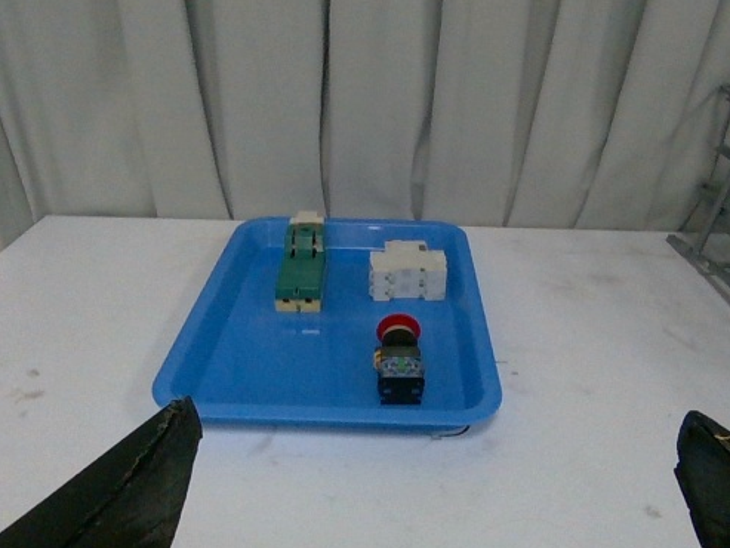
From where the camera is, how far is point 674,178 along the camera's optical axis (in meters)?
0.700

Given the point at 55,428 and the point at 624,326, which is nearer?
the point at 55,428

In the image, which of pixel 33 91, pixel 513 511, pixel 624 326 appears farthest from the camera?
pixel 33 91

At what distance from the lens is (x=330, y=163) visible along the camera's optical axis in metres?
0.700

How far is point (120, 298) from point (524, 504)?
43.9 centimetres

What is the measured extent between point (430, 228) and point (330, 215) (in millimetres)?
130

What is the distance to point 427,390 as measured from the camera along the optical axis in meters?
0.490

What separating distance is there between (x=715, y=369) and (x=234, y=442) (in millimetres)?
421

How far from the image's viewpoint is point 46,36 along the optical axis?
627 millimetres

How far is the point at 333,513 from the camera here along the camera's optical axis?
38.7cm

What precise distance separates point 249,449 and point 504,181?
0.441 m

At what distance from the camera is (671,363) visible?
1.724 feet

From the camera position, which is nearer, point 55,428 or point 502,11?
point 55,428

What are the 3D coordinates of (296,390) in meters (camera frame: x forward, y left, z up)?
(0.491, 0.056, -0.097)

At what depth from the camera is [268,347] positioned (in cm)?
54.1

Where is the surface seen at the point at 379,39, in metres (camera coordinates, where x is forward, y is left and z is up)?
(0.614, -0.016, 0.243)

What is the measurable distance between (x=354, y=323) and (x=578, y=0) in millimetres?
391

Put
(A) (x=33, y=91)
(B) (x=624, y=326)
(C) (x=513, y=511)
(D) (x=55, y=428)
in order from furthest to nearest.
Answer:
(A) (x=33, y=91)
(B) (x=624, y=326)
(D) (x=55, y=428)
(C) (x=513, y=511)

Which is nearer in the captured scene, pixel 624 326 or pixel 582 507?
pixel 582 507

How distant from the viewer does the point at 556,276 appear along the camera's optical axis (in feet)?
2.155

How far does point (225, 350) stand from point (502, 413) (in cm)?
24.9

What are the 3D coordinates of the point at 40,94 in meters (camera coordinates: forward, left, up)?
(0.662, 0.361, 0.200)

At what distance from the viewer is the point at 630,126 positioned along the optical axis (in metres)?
0.657
